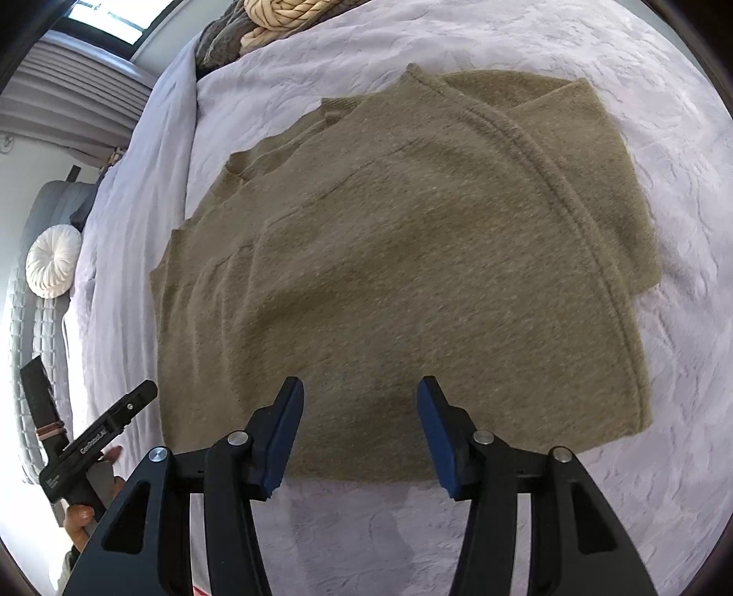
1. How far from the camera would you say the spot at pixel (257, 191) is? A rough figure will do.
9in.
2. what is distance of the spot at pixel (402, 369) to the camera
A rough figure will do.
6in.
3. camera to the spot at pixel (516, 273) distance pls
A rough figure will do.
5in.
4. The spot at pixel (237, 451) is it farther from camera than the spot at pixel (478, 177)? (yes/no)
No.
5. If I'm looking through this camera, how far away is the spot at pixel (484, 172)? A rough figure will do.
5in.
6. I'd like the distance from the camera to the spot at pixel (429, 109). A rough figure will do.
6in.
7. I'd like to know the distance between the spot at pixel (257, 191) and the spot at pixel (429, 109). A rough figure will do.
6in.
